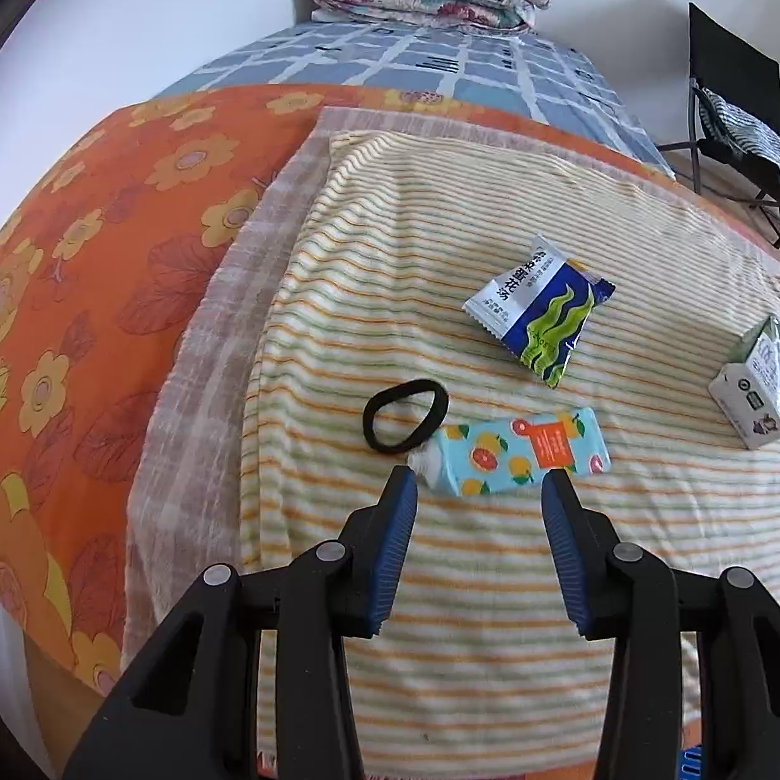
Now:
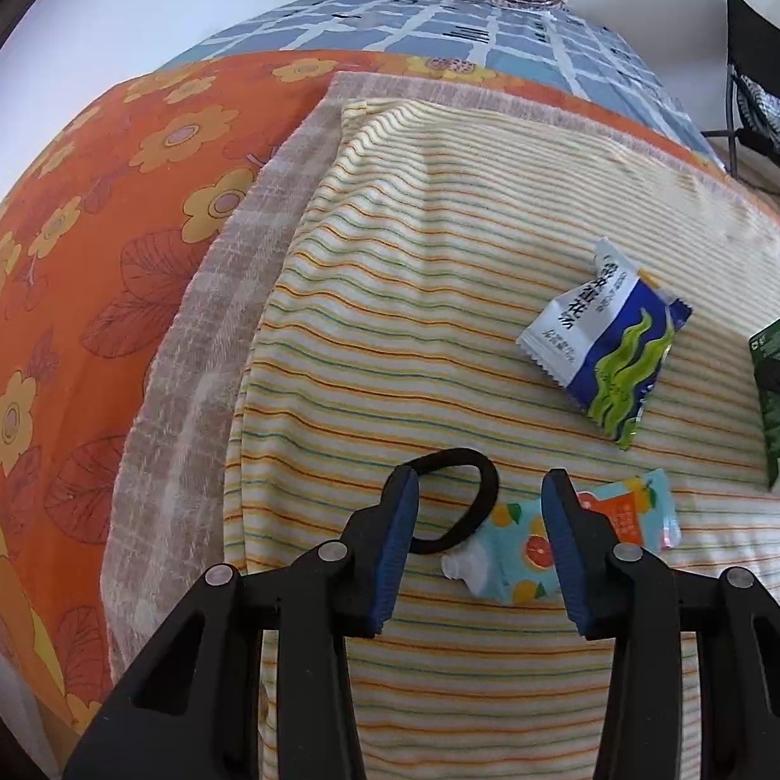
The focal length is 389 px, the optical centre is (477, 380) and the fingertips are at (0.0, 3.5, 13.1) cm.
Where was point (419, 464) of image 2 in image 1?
[391, 394]
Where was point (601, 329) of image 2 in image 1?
[530, 299]
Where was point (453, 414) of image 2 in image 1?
[417, 360]
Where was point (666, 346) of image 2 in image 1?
[587, 312]
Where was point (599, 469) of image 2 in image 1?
[533, 404]
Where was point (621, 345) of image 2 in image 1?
[548, 311]
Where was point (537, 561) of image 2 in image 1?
[481, 465]
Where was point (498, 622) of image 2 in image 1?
[452, 517]
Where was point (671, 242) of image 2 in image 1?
[604, 238]
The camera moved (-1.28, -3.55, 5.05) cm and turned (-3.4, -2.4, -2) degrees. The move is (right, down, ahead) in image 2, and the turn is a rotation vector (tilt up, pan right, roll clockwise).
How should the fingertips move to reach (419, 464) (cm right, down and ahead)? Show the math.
Same point in image 1: (391, 394)
Lens distortion: small
Corrected for the turn = (391, 394) rotated by (3.4, 2.4, 2) degrees = (408, 368)
Shift in y = 368 − 464 = -96 px
Pixels from centre = 368 − 380 = -12 px
Depth = (focal length × move down − pixels from centre × move ahead) ÷ shift = (389 × (-3.55) − (-12) × 5.05) ÷ (-96) = (-1380.95 − (-60.6)) ÷ (-96) = -1320.35 ÷ (-96) = 13.8 cm
Right of the camera = (x − centre x) × depth ÷ focal length = (419 − 477) × 13.8 ÷ 389 = -2.1 cm
Down from the camera = (y − centre y) × depth ÷ focal length = (464 − 380) × 13.8 ÷ 389 = 3.0 cm
Offset = (right, down, depth) − fingertips = (-2.1, 3.0, 13.8) − (0.0, 3.5, 13.1) = (-2.1, -0.5, 0.7) cm
Would closing now pinch that exact spot? maybe
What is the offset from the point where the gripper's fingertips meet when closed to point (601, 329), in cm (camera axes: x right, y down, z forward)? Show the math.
Same point in image 1: (530, 299)
Lens distortion: small
Corrected for the turn = (530, 299) rotated by (3.4, 2.4, 2) degrees = (551, 276)
Shift in y = 276 − 329 = -53 px
Pixels from centre = 276 − 380 = -104 px
Depth = (focal length × move down − pixels from centre × move ahead) ÷ shift = (389 × (-3.55) − (-104) × 5.05) ÷ (-53) = (-1380.95 − (-525.2)) ÷ (-53) = -855.75 ÷ (-53) = 16.1 cm
Right of the camera ≈ 5.4 cm
Down from the camera ≈ -2.2 cm
Offset = (right, down, depth) − fingertips = (5.4, -2.2, 16.1) − (0.0, 3.5, 13.1) = (5.4, -5.7, 3.0) cm
Would closing now pinch that exact spot? no
